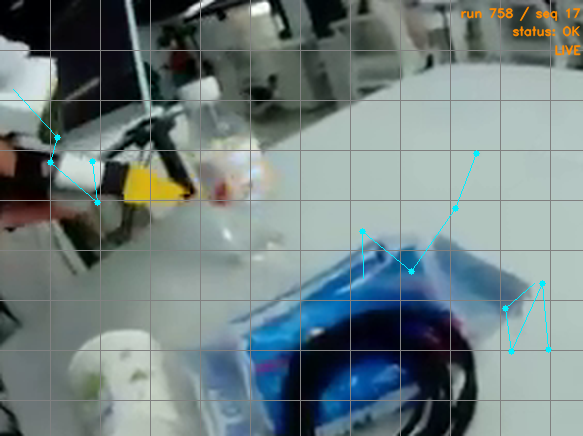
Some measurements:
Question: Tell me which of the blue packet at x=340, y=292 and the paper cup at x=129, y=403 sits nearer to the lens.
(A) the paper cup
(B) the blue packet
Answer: A

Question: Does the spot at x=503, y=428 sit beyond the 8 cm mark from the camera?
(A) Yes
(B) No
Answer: A

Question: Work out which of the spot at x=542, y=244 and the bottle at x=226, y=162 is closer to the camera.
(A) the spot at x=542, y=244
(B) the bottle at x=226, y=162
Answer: A

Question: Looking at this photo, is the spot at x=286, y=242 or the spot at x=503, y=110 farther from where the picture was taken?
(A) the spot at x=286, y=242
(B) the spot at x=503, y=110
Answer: B

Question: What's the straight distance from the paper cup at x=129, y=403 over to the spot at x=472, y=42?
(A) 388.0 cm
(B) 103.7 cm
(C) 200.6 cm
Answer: A

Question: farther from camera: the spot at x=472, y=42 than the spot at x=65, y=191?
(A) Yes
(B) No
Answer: A

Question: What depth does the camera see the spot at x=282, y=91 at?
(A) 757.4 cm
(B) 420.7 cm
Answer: B

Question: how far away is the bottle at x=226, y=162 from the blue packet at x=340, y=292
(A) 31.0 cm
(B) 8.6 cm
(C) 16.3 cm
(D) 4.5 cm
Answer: C

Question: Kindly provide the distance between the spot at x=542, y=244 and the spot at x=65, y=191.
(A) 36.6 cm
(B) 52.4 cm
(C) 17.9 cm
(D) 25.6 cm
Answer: A

